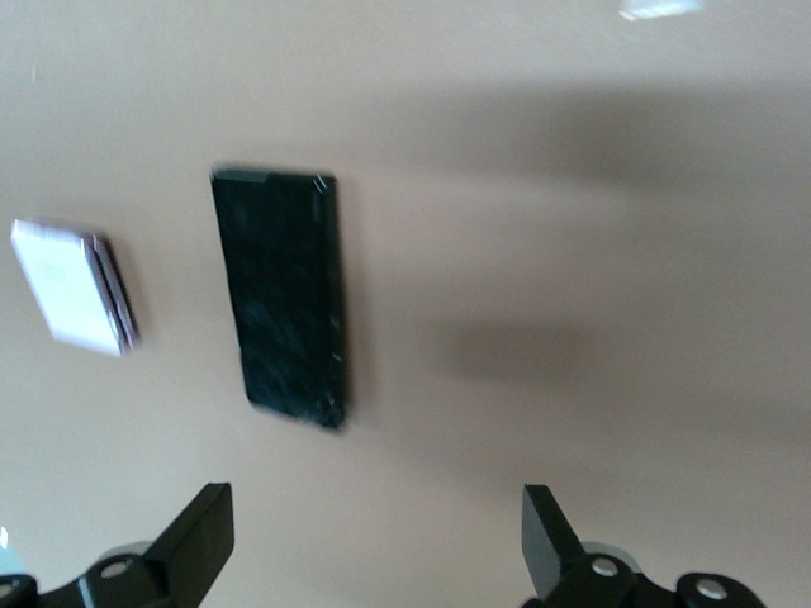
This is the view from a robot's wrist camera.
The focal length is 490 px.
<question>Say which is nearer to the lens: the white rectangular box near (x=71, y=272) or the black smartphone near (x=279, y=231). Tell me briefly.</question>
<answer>The black smartphone is closer.</answer>
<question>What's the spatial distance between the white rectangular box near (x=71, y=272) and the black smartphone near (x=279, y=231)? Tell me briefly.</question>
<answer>Best guess: 180 millimetres.</answer>
